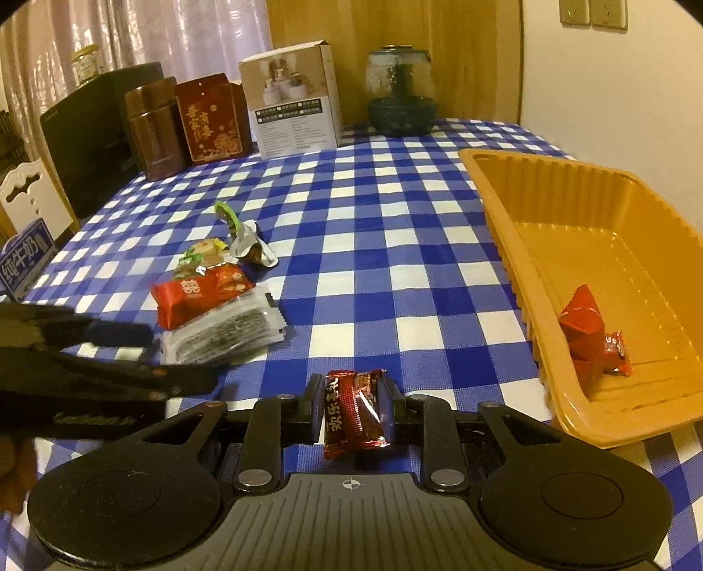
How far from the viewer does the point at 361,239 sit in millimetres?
289

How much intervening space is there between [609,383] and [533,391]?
56mm

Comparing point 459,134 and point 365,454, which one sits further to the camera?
point 459,134

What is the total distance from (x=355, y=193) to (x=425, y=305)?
19.6 centimetres

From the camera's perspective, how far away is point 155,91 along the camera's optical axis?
42.6 centimetres

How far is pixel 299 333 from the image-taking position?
0.702ft

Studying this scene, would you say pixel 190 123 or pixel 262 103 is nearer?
pixel 262 103

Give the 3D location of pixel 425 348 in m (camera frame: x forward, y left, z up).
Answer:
(0.193, -0.046, -0.026)

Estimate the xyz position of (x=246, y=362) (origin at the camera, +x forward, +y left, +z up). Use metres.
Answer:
(0.201, 0.065, -0.037)

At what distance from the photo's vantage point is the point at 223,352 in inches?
7.59

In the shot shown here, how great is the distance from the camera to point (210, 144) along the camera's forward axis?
51.1cm

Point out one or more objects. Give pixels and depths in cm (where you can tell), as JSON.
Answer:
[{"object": "red box", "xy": [211, 118], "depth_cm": 47.7}, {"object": "white carton", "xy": [294, 101], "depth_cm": 43.8}, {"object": "clear seaweed pack", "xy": [224, 333]}, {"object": "dark red candy packet", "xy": [356, 408], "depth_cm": 12.9}, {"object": "orange tray", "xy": [501, 211], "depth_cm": 17.9}, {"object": "glass jar", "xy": [402, 92]}]

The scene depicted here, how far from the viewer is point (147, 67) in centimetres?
63.4

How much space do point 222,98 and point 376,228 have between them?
0.403 meters

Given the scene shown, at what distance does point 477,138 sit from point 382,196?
29.2cm

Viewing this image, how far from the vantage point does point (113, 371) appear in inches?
4.52

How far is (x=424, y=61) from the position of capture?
0.420m

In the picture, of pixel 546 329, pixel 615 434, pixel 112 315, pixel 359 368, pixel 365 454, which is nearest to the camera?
pixel 615 434
